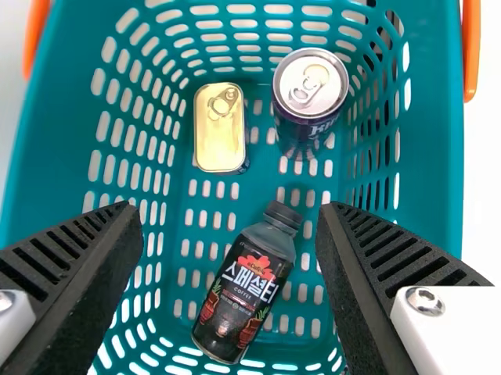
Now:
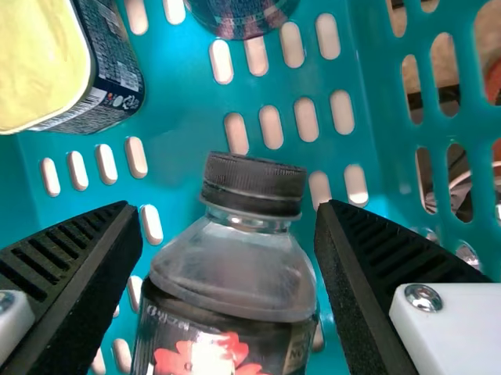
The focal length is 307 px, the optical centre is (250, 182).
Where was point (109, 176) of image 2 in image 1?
[218, 196]
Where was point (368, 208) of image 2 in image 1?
hidden
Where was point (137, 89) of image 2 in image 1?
[247, 166]
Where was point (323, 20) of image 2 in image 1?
[328, 162]
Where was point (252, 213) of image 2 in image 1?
[282, 223]
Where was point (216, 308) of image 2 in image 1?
[263, 248]
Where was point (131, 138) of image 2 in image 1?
[235, 183]
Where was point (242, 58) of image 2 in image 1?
[292, 166]
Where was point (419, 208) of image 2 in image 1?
hidden
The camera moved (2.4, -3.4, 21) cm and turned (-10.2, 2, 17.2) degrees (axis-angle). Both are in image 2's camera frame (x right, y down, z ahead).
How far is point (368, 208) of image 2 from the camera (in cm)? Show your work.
Same point in image 1: hidden, so can't triangulate
Depth ≈ 15.3 cm
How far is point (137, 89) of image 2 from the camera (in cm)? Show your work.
Same point in image 1: (247, 166)
Lens distortion: small
Corrected for the turn = (247, 166) rotated by (10.2, -2, -17.2) degrees = (223, 114)
Parallax in x = 223 − 137 = 86 px
Pixels from centre = 223 − 250 = -27 px
Depth = (focal length × move right − pixels from centre × move ahead) ÷ parallax = (307 × 2.4 − (-27) × 21) ÷ 86 = (736.8 − (-567)) ÷ 86 = 1303.8 ÷ 86 = 15.2 cm
